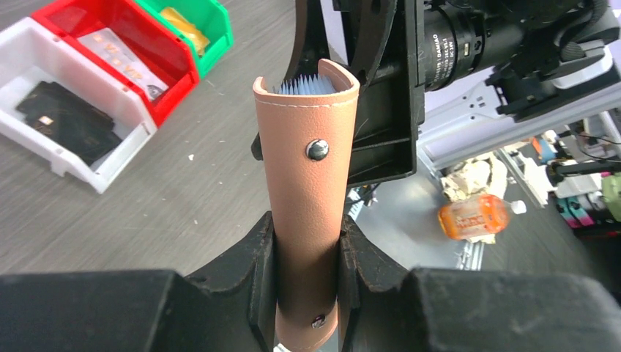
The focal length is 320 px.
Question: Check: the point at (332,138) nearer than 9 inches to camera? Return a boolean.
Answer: true

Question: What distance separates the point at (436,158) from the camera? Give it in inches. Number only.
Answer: 37.5

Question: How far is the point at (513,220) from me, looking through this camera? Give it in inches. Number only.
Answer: 124.4

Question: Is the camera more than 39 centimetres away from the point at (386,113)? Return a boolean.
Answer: false

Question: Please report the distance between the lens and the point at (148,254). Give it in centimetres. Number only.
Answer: 43.5

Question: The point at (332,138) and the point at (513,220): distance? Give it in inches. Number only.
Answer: 146.1

